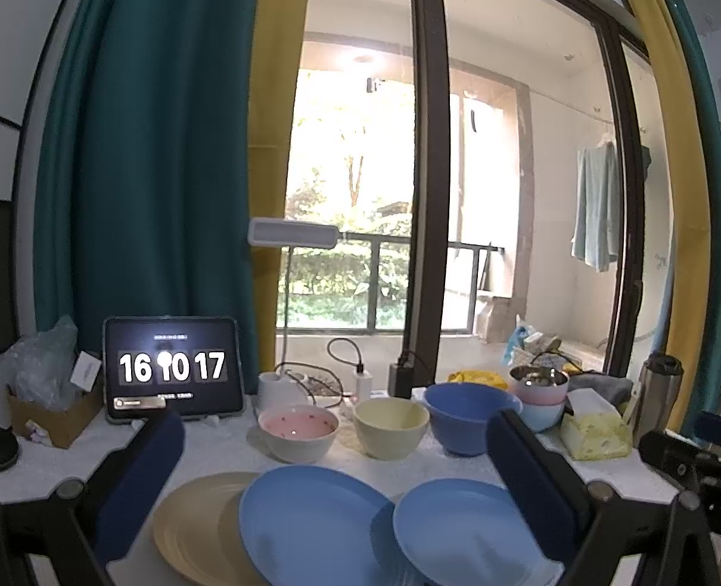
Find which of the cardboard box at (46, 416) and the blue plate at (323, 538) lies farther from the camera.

The cardboard box

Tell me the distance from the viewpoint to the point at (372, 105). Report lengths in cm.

201.5 cm

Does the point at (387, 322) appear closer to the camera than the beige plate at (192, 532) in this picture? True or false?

False

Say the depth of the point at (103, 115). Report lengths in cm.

47.9 cm

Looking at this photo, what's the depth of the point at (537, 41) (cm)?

211.7 cm

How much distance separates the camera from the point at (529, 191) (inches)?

93.2 in

